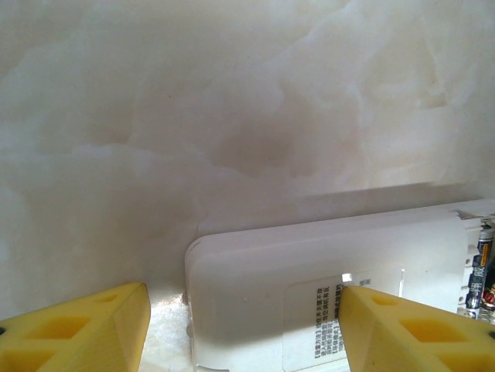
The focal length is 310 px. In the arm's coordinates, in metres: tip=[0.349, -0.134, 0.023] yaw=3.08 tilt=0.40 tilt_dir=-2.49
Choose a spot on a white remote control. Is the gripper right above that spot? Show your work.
White remote control: at (263, 271)
Going straight down, the gripper lands at: (245, 299)
Offset right in the picture ≈ 0.003 m
Offset up in the picture ≈ 0.013 m
Picture right, in the arm's axes = (cos(yaw), sin(yaw)) = (cos(3.08), sin(3.08)) = (-0.998, 0.062)
Picture up, in the arm's axes = (-sin(yaw), cos(yaw)) = (-0.062, -0.998)
Move = offset right * picture right + offset up * picture up = 0.003 * (-0.998, 0.062) + 0.013 * (-0.062, -0.998) = (-0.004, -0.013) m
Goal = tip + move = (0.349, -0.134) + (-0.004, -0.013) = (0.345, -0.147) m
Length of the move = sqrt((-0.004)^2 + (-0.013)^2) = 0.014 m
Lined up (within 0.02 m)? 0.014 < 0.02, so yes
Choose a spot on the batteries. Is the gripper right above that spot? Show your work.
Batteries: at (481, 271)
Going straight down, the gripper lands at: (245, 299)
Offset right in the picture ≈ 0.092 m
Offset up in the picture ≈ 0.000 m
Picture right, in the arm's axes = (cos(yaw), sin(yaw)) = (cos(3.08), sin(3.08)) = (-0.998, 0.062)
Picture up, in the arm's axes = (-sin(yaw), cos(yaw)) = (-0.062, -0.998)
Move = offset right * picture right + offset up * picture up = 0.092 * (-0.998, 0.062) + 0.000 * (-0.062, -0.998) = (-0.092, 0.006) m
Goal = tip + move = (0.349, -0.134) + (-0.092, 0.006) = (0.257, -0.128) m
Length of the move = sqrt((-0.092)^2 + 0.006^2) = 0.092 m
Lined up (within 0.02 m)? 0.092 >= 0.02, so no
